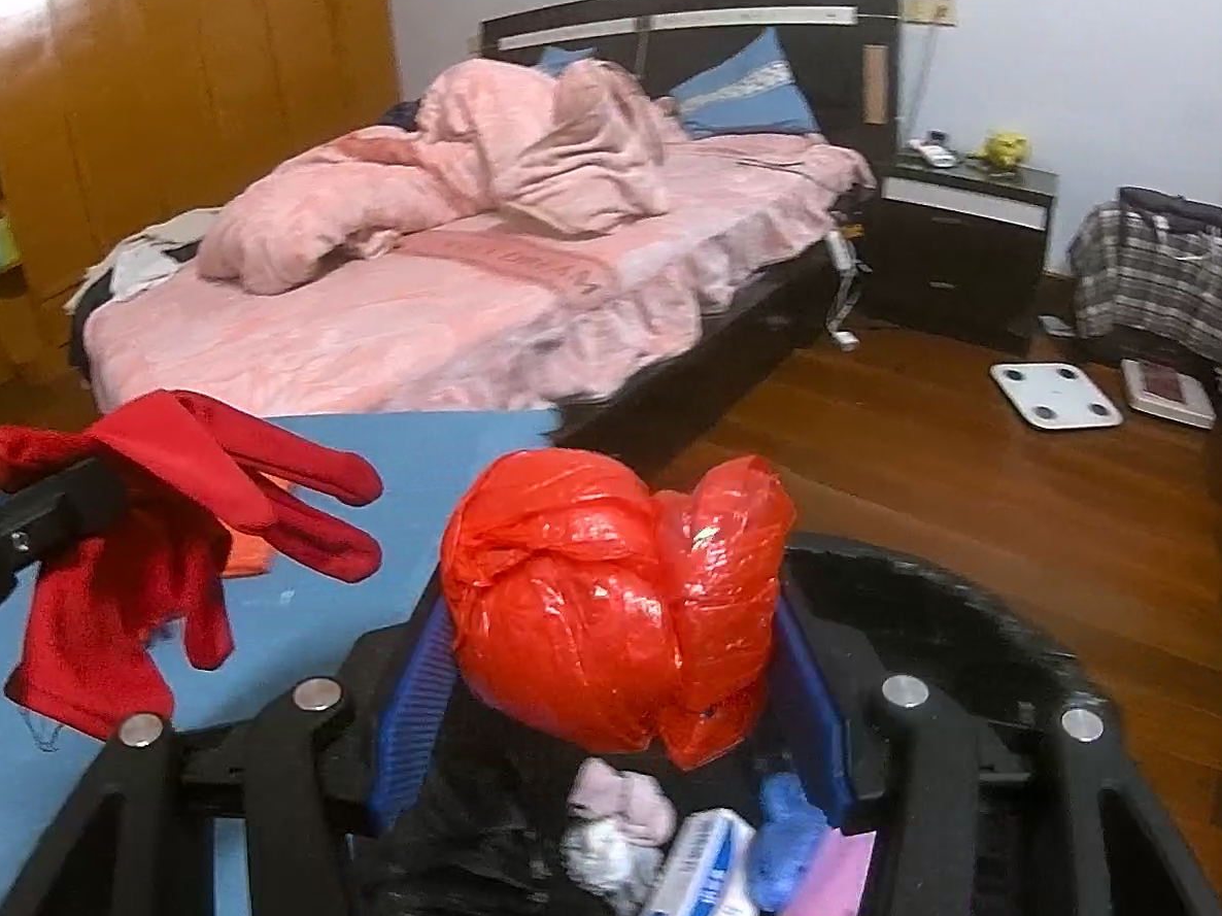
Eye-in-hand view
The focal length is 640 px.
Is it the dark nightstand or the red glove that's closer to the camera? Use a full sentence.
In this photo, of the dark nightstand and the red glove, the one closer to the camera is the red glove.
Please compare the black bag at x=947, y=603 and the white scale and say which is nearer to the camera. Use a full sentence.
In this photo, of the black bag at x=947, y=603 and the white scale, the one closer to the camera is the black bag.
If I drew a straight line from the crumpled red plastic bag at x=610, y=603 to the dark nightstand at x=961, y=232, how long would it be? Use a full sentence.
The estimated distance from the dark nightstand to the crumpled red plastic bag at x=610, y=603 is 1714 millimetres.
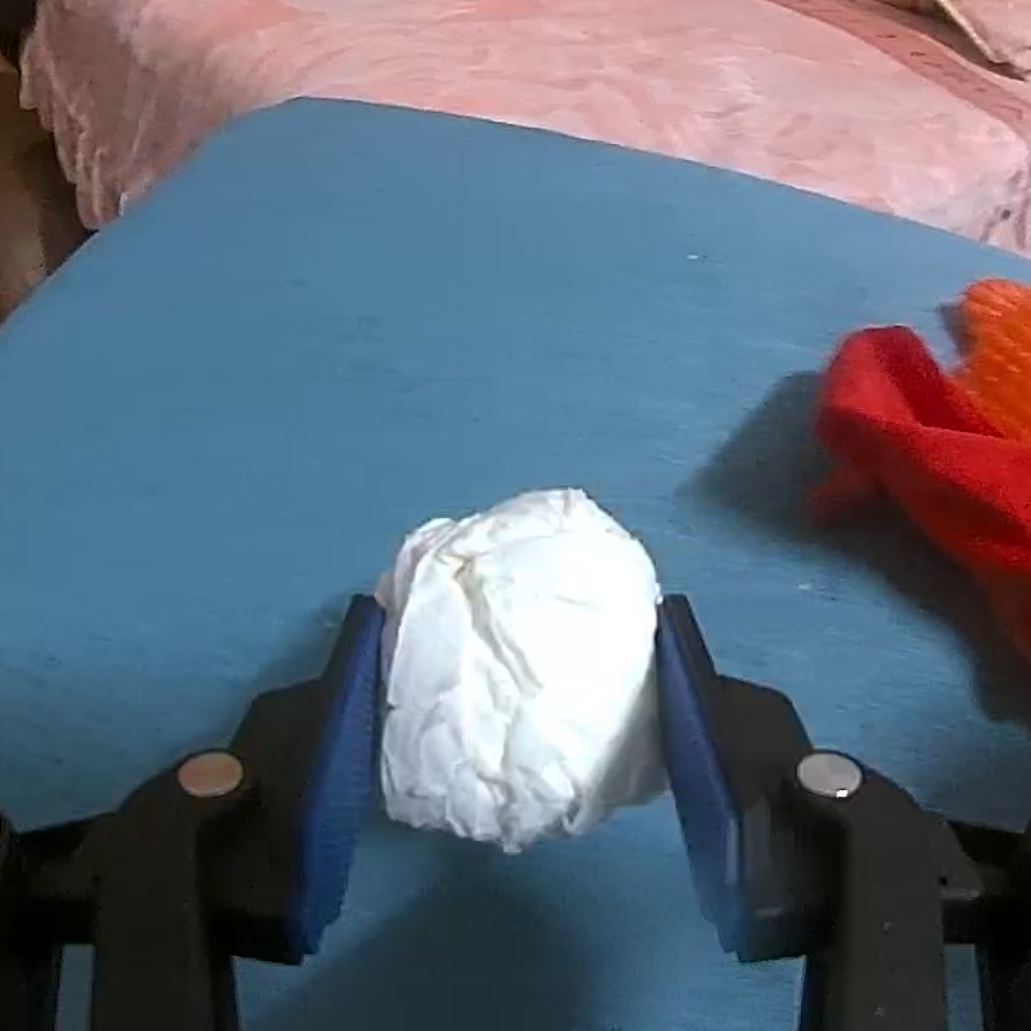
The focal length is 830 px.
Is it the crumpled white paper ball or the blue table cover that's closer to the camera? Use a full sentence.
In this photo, of the crumpled white paper ball and the blue table cover, the one closer to the camera is the crumpled white paper ball.
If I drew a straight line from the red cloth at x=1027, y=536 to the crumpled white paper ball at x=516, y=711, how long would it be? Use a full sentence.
The estimated distance from the crumpled white paper ball to the red cloth is 126 millimetres.
